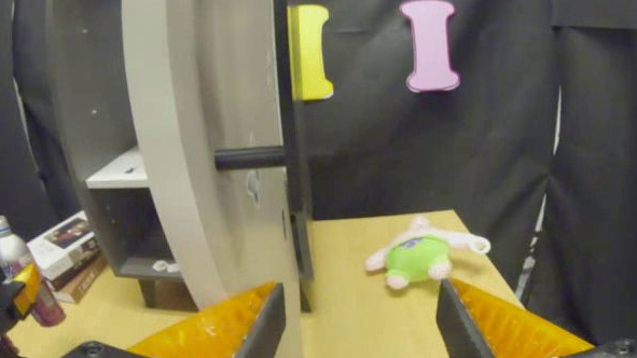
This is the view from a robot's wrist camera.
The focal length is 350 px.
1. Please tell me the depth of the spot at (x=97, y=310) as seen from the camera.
52.4 cm
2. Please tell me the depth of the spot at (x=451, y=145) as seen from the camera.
84.7 cm
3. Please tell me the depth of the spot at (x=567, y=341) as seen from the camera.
7.6 cm
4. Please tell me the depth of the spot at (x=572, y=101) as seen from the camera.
71.4 cm
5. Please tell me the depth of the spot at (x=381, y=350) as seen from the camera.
47.8 cm
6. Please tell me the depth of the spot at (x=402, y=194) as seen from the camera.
90.9 cm
